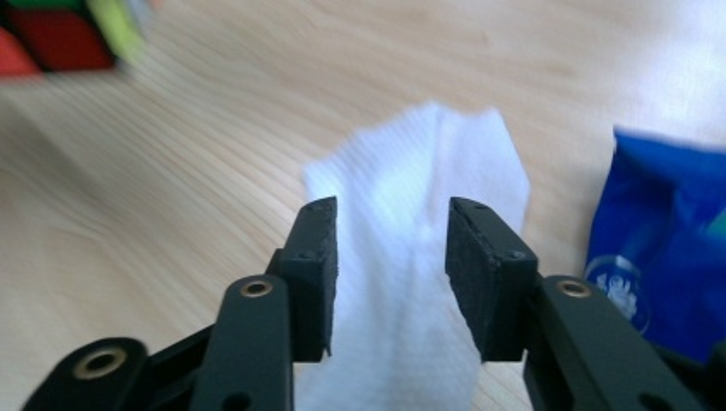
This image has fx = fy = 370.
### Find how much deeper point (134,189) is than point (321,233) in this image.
3.8 inches

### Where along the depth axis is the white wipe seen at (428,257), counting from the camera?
5.8 inches

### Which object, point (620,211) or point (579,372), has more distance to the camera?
point (620,211)

